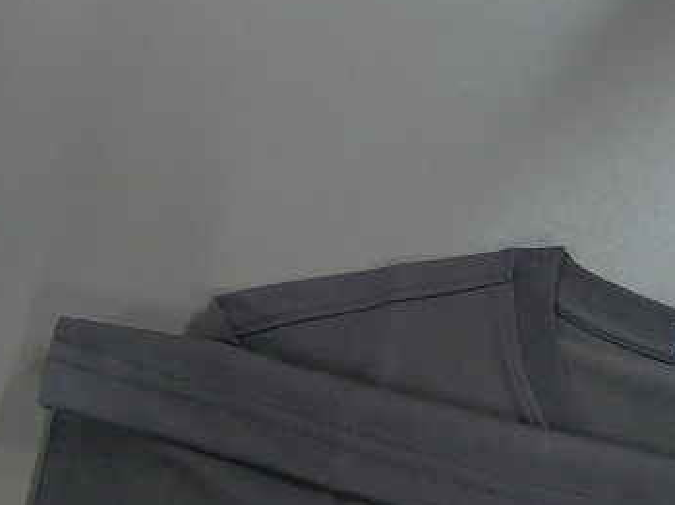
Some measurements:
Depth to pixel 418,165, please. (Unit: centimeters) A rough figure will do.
About 37 centimeters from the camera.
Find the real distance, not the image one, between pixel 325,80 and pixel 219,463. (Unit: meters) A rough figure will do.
Looks like 0.16 meters.
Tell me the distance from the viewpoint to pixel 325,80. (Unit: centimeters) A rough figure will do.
The depth is 38 centimeters.
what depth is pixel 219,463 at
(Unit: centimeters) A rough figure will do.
The camera is 32 centimeters from pixel 219,463.
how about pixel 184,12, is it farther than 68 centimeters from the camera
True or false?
False
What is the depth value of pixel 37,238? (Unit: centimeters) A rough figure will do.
Roughly 33 centimeters from the viewpoint.
